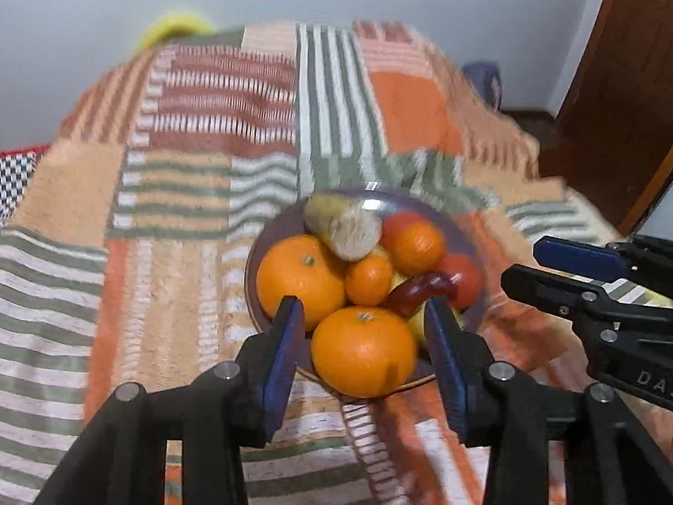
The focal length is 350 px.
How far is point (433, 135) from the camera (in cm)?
42.9
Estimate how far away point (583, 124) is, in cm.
181.5
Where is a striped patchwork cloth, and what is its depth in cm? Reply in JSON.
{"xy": [113, 276], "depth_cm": 23.9}
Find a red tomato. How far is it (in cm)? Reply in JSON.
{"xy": [464, 271], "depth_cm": 24.8}
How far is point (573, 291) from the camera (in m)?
0.138
